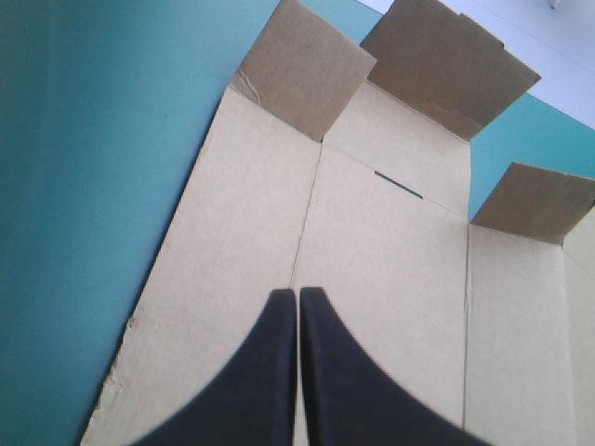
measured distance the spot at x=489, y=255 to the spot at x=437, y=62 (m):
0.20
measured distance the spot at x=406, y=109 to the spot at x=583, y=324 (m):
0.29
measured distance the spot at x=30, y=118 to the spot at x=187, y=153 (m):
0.10
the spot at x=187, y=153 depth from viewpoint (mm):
346
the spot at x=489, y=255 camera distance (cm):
46
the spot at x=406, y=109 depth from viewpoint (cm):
50
